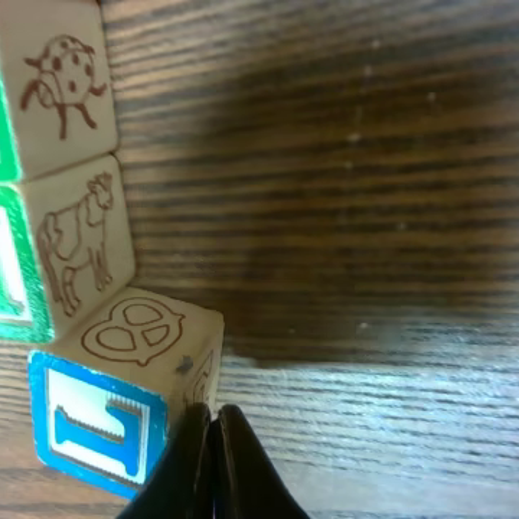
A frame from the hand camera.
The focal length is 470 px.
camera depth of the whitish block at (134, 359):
88 mm
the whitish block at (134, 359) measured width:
30 mm
